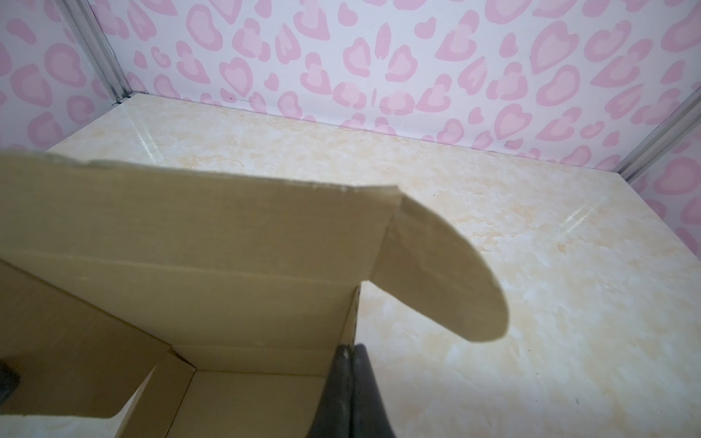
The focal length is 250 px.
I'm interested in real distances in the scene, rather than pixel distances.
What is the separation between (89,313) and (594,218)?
2.191ft

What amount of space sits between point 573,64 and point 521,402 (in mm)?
544

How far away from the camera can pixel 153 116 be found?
0.507 meters

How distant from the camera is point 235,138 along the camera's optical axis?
0.490 meters

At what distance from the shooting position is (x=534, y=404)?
0.830ft

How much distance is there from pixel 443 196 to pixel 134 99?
68.5 cm

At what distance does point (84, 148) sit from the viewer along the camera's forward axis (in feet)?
1.404

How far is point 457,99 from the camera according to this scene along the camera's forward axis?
0.522m

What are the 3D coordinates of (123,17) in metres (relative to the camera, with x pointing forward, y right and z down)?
(0.492, -0.451, -0.381)

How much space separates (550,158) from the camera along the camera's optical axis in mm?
581

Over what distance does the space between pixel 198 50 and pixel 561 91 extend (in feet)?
2.452

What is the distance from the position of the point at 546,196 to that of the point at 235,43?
681 millimetres

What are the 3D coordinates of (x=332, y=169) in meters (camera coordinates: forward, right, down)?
(0.457, -0.030, -0.087)

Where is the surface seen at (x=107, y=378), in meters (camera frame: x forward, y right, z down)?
(0.148, -0.146, 0.090)

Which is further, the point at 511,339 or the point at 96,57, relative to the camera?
the point at 96,57

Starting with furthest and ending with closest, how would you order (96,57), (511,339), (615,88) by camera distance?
(96,57) > (615,88) > (511,339)

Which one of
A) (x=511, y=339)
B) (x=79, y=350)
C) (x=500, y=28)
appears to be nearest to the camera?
(x=79, y=350)

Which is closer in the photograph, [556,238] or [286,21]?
[556,238]

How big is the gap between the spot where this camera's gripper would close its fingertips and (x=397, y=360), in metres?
0.201

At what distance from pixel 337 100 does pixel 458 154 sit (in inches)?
11.40

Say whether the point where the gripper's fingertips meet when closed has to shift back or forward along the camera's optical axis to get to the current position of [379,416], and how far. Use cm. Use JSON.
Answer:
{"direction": "back", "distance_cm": 3.3}

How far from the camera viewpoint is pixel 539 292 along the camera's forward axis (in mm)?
338

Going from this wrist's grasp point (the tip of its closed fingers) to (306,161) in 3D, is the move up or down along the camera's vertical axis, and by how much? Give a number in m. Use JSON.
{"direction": "up", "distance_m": 0.155}

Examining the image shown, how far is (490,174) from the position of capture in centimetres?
50.2

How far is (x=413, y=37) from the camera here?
0.458 m

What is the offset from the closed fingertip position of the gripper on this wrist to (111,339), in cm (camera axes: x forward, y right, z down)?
(4.9, -13.8, 1.5)

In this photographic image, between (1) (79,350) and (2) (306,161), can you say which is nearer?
(1) (79,350)
